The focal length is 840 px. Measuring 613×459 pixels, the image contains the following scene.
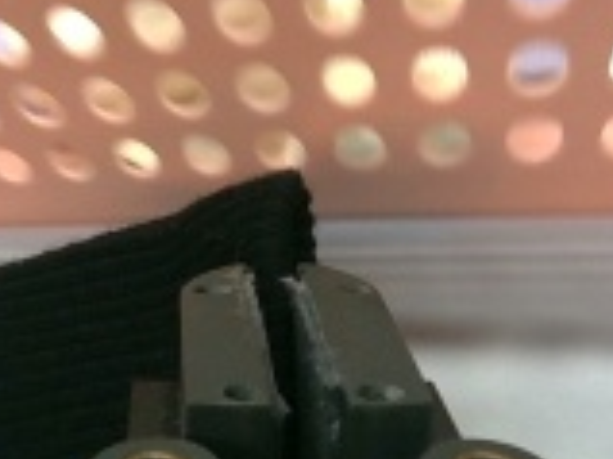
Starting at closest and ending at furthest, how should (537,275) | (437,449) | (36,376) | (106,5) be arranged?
(437,449)
(36,376)
(106,5)
(537,275)

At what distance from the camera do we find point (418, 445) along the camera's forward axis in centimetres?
7.5

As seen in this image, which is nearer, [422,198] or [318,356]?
[318,356]

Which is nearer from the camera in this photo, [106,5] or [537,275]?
[106,5]

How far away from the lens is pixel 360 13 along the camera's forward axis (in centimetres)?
13.4

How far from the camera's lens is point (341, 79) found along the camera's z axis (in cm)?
14.4

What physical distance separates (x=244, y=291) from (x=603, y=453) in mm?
70

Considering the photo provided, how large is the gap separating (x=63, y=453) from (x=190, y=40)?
0.071 m

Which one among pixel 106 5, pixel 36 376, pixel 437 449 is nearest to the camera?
pixel 437 449

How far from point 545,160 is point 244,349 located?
8.7 centimetres

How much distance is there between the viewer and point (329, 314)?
9.1 centimetres

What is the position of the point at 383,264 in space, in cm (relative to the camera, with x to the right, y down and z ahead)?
(1.4, 0.7, 16.6)

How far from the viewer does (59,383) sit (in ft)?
0.373

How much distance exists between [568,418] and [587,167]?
44 millimetres

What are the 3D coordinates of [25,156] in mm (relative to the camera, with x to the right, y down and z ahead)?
(-59, -15, 171)

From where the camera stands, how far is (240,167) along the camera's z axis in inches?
6.51

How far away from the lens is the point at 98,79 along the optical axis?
0.151m

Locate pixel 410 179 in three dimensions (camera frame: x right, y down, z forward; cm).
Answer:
(1.9, -0.9, 16.2)

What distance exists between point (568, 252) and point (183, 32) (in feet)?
0.263

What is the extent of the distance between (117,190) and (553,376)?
3.68 inches

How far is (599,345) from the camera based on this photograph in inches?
5.79

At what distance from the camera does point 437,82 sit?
14.3 centimetres

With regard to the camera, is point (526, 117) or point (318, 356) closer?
point (318, 356)
